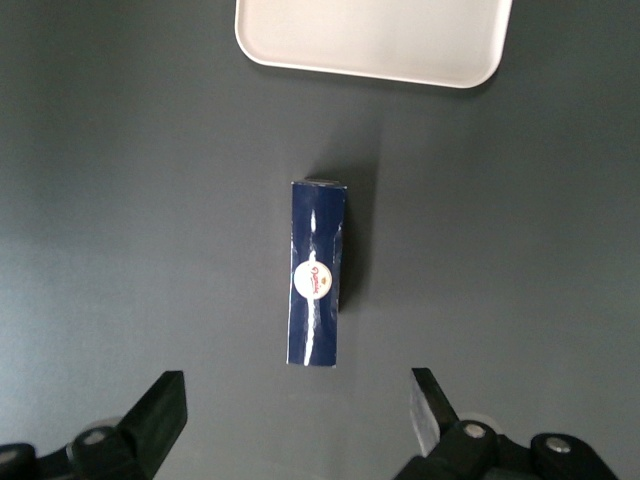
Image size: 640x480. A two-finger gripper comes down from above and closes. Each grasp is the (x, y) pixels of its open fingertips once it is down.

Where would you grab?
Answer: [[280, 269], [352, 274]]

